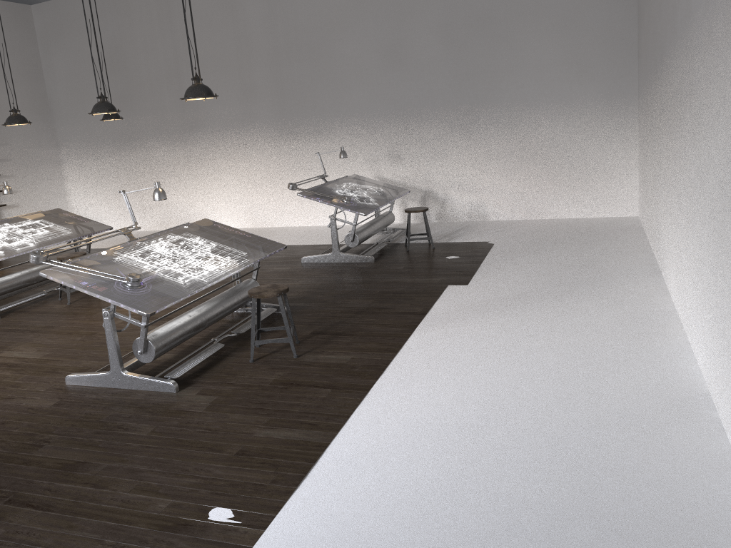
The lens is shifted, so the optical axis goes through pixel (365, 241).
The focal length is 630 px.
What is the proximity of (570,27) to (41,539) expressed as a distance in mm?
8592

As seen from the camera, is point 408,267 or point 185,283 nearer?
point 185,283

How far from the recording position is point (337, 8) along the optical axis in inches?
390

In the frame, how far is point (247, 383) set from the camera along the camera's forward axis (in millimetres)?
4435

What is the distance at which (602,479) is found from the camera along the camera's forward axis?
2963 mm

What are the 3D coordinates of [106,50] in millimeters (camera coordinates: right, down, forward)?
(-4703, -3457, 11458)

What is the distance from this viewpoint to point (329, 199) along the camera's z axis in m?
7.78

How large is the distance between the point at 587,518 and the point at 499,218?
288 inches

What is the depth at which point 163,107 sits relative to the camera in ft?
37.1

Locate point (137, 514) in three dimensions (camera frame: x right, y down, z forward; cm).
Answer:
(-109, 131, 301)

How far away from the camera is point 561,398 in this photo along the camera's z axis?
149 inches

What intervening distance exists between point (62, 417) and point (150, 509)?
1464 mm

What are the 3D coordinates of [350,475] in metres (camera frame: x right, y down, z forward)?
(-0.07, 1.18, 3.18)

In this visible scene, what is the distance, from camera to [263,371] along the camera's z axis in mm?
4629

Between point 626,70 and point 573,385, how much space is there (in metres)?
6.26

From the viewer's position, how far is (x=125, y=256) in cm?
493

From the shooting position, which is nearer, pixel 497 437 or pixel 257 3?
pixel 497 437

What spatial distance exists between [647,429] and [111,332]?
349cm

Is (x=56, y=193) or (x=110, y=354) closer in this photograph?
(x=110, y=354)

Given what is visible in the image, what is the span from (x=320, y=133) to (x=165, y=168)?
3.15 metres

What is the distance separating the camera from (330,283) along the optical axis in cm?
692

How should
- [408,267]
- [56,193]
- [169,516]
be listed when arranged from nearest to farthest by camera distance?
[169,516] → [408,267] → [56,193]

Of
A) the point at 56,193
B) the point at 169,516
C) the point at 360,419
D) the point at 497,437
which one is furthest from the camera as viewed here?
the point at 56,193
